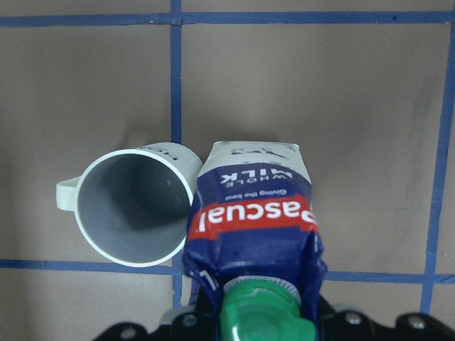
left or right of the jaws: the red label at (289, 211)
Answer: Right.
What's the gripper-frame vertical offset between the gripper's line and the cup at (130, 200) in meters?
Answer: About 0.018 m up.
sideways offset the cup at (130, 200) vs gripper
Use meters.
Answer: Looks like 0.102 m to the left.
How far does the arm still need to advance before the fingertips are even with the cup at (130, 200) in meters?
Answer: The cup at (130, 200): 0.140 m.
